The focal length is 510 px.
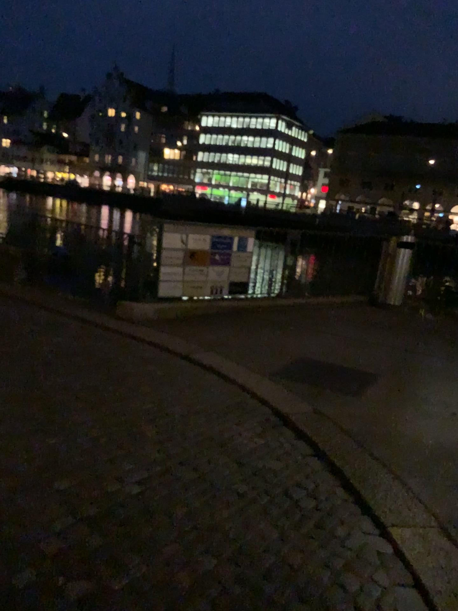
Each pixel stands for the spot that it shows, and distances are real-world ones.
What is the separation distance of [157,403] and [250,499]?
4.33 feet

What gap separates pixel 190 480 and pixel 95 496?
0.51m

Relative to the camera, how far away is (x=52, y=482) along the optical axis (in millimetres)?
2459

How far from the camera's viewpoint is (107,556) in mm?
2006

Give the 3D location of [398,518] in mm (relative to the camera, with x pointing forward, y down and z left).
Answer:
(2520, 1079, -839)

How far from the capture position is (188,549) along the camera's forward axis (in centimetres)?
210

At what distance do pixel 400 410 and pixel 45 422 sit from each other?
2583mm

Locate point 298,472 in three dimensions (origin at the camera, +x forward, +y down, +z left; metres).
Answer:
(2.91, 0.99, -0.40)

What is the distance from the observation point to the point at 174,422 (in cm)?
339

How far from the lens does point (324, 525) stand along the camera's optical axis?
240 cm

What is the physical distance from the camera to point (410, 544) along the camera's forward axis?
7.60 ft

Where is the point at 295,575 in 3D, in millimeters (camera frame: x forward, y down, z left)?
(2023, 1093, -268)

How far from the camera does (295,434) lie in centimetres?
345

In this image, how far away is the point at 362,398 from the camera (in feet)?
13.6

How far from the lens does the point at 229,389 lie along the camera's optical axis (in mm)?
4230
